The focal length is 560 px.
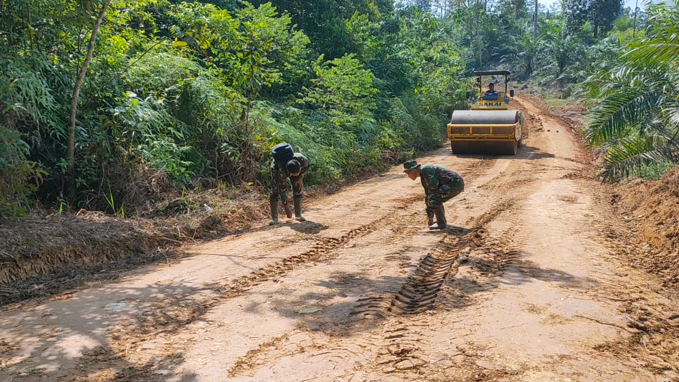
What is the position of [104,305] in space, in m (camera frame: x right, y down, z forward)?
(-2.20, 1.07, 5.20)

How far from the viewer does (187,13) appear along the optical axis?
31.2 feet

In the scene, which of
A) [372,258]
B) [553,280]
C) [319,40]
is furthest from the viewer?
[319,40]

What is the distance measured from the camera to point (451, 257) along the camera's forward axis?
22.2 ft

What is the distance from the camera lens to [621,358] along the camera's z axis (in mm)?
3912

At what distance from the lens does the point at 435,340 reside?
4242 millimetres

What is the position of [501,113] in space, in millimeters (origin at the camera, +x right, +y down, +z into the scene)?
(4843, -2307, 16609)

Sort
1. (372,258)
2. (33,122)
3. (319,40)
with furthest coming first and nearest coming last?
(319,40)
(33,122)
(372,258)

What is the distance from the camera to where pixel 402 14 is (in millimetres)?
24641

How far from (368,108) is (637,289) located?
12901 mm

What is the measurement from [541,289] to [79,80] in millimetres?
6916

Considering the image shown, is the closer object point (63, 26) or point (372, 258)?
point (372, 258)

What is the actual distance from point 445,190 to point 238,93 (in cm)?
563

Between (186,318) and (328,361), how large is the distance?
1.63 metres

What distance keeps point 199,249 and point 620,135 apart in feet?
27.6

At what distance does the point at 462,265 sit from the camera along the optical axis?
6.39m

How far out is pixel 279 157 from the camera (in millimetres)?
8797

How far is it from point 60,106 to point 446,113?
1969cm

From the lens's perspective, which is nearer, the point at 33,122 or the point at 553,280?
the point at 553,280

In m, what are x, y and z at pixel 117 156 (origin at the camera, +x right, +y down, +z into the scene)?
(-3.60, -0.55, 9.00)

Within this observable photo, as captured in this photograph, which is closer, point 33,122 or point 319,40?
point 33,122

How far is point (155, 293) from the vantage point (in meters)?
5.58

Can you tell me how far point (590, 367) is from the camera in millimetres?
3740
